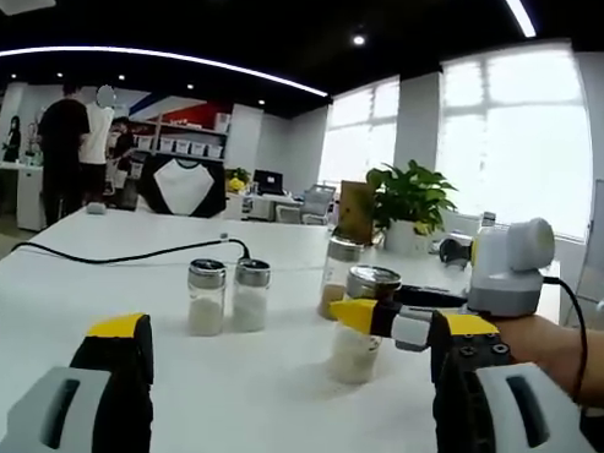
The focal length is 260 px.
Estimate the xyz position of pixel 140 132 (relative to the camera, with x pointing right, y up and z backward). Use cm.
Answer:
(-302.7, 169.4, -388.5)

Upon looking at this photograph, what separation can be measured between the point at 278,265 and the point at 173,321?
0.342 meters

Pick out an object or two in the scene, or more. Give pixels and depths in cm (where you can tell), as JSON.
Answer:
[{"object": "potted plant", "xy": [413, 201], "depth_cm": 85.7}, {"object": "black cable", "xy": [126, 258]}]

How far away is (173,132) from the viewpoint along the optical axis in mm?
4177

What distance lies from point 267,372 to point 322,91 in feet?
13.674

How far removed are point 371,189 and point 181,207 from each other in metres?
0.868

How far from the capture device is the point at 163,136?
160.66 inches

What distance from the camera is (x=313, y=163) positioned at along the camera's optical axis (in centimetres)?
447.5

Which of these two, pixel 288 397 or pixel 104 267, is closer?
pixel 288 397

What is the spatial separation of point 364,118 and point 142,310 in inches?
145.65

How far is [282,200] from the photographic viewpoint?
9.988 feet

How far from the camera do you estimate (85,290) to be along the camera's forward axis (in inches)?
10.66

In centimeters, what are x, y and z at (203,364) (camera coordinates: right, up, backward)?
(-9.9, -14.5, -22.6)

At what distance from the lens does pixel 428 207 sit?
86.0 cm

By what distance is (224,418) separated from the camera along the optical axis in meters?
0.162

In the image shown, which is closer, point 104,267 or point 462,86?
point 104,267

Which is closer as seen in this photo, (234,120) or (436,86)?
(436,86)

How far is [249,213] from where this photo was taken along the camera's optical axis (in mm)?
4348
